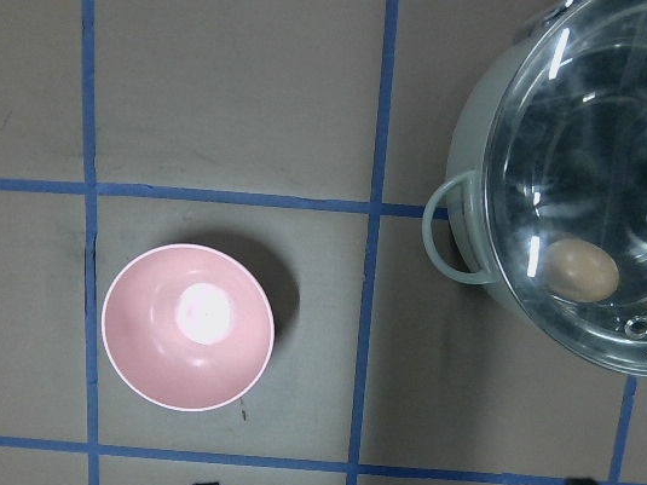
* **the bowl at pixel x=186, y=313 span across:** 0.134 m
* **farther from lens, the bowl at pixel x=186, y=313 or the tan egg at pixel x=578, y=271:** the bowl
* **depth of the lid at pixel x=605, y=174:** 0.410 m
